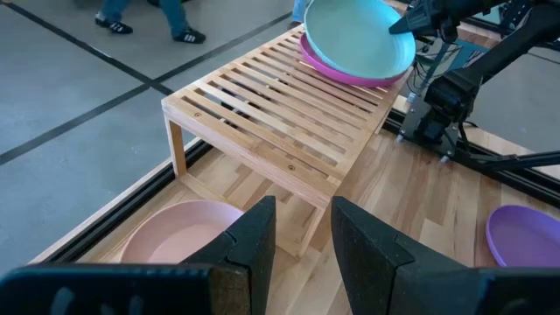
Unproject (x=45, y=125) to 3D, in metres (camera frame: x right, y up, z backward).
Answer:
(-1.398, 0.204, -1.655)

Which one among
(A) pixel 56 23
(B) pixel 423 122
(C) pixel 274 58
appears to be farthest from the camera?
(A) pixel 56 23

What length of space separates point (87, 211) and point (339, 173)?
4.680 feet

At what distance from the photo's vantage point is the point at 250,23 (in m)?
3.12

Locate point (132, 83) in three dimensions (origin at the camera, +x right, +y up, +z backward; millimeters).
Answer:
(-1091, 560, -2059)

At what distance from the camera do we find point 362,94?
45.6 cm

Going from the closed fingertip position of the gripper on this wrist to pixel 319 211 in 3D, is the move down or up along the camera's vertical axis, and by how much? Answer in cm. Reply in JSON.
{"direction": "down", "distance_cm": 4.0}

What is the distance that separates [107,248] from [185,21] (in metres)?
2.59

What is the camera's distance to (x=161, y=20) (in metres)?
2.84

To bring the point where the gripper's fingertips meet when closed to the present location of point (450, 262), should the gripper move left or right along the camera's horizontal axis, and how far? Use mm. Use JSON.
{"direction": "right", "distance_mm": 26}

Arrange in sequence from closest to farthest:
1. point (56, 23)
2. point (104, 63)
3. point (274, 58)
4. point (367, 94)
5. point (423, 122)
point (367, 94) < point (274, 58) < point (423, 122) < point (104, 63) < point (56, 23)

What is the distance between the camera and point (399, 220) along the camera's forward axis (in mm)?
505

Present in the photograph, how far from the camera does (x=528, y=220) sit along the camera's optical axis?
0.53 meters

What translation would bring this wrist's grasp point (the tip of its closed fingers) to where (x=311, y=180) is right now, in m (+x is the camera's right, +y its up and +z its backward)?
(0.023, -0.004, -0.206)

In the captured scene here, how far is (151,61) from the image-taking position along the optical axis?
90.54 inches

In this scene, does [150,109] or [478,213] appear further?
[150,109]

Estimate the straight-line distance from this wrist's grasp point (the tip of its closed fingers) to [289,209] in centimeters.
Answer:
38.4

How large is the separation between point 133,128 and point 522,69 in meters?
4.09

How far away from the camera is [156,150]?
1659 mm

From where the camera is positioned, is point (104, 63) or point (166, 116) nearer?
point (166, 116)

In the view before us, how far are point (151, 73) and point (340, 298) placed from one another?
2.28 meters

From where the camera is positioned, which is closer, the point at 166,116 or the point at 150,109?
the point at 166,116

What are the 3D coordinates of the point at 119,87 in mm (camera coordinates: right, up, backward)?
(-1156, 514, -2004)

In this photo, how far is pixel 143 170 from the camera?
1550 mm

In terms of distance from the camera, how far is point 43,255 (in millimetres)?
367

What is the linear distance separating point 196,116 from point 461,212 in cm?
51.4

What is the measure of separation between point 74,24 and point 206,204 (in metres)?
3.00
